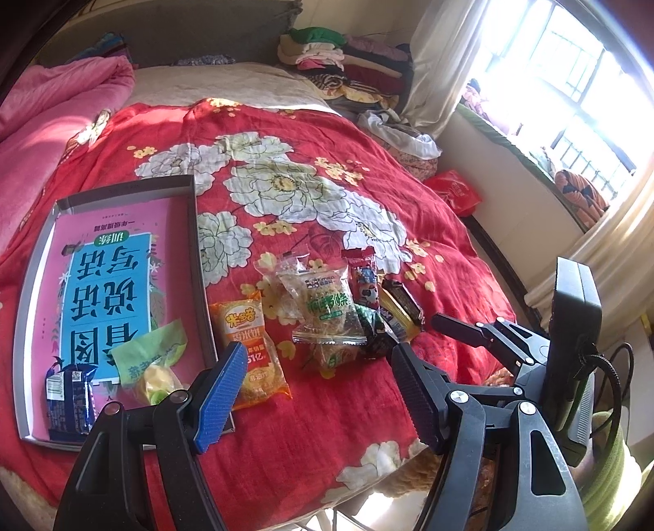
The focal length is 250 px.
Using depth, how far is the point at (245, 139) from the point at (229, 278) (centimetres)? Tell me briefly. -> A string stretched from the point at (245, 139) to the point at (229, 278) would measure 33.7 centimetres.
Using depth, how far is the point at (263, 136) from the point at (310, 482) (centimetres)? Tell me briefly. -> A string stretched from the point at (263, 136) to the point at (310, 482) would measure 56.1 centimetres.
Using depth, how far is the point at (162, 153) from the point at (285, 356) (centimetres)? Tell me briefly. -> A string stretched from the point at (162, 153) to the point at (285, 356) would measure 39.8 centimetres.
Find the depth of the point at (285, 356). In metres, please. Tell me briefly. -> Relative to the camera, the point at (285, 356) sits at a depth of 0.221 metres.
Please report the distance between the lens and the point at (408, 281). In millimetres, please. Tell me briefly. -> Seen from the camera, the point at (408, 281) lies at a depth of 318 millimetres.
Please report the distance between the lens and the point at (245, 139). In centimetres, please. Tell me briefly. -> Measured from the camera, the point at (245, 139) is 42.8 centimetres away.
